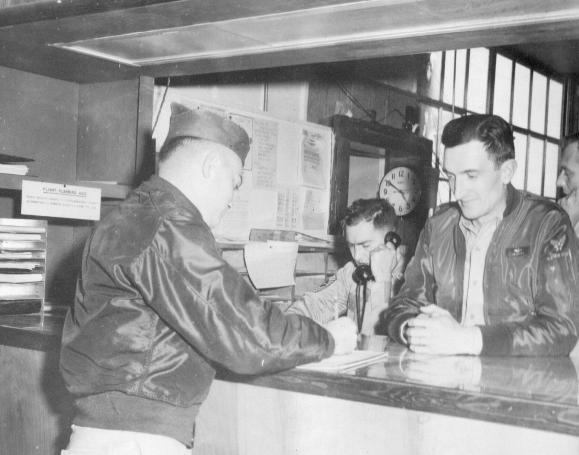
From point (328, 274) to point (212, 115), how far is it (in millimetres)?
3358

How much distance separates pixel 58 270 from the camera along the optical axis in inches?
116

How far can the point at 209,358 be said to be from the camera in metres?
1.52

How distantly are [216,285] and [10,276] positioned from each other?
1364 mm

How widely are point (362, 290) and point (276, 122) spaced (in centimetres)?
148

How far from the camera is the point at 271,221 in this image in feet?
14.3

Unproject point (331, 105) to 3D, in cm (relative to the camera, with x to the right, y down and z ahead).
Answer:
(35, -102, 531)

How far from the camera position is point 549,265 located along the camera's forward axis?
2203 millimetres

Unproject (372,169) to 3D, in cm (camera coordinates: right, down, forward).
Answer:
(81, -56, 615)

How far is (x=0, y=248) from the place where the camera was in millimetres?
2445

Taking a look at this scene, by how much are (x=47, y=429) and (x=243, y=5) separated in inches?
61.1

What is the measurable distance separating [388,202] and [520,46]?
17.6ft

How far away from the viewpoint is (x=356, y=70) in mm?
5718

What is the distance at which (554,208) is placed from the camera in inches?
90.5

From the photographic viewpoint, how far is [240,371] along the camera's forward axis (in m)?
1.51

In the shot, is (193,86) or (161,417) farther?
(193,86)

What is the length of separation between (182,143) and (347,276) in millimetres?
2173

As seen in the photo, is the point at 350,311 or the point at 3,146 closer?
the point at 3,146

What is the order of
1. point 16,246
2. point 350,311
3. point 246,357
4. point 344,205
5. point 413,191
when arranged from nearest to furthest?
point 246,357 < point 16,246 < point 350,311 < point 344,205 < point 413,191

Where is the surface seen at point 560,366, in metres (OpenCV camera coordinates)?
(0.79, 0.41, 1.84)

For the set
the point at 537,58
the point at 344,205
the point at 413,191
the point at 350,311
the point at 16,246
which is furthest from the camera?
the point at 537,58

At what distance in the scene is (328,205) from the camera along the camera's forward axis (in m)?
5.02

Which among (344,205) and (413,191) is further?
(413,191)
